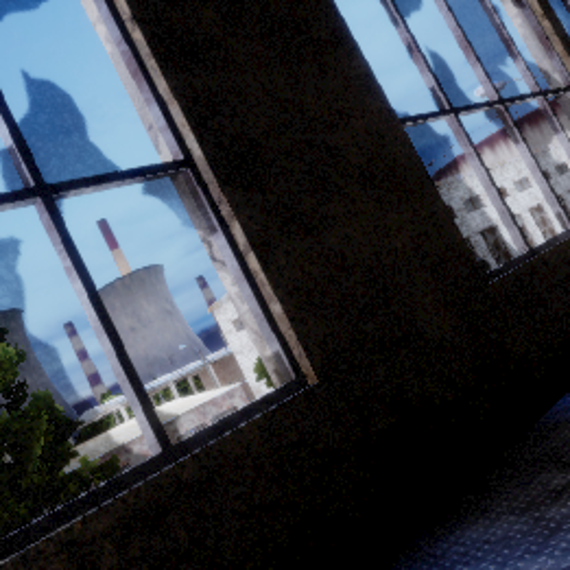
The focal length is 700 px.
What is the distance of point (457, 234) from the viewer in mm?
5028

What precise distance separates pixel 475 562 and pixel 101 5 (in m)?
3.30

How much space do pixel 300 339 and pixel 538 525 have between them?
1.33 meters

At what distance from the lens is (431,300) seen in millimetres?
4501

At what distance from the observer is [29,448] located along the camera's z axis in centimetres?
1742

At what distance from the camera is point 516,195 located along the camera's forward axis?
60.5 metres

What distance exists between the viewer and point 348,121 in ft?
15.4

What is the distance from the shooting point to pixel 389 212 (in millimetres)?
4589

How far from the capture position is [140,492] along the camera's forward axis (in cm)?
265

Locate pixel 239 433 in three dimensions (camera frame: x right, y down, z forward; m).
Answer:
(-0.22, 0.67, 3.09)

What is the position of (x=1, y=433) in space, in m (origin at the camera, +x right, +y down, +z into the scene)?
(-7.83, 4.08, 18.08)

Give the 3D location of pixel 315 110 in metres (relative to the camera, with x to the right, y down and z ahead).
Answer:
(0.16, -1.08, 4.50)

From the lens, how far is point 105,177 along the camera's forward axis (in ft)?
10.7

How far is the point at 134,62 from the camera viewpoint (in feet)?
12.2

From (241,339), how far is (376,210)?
53541 mm
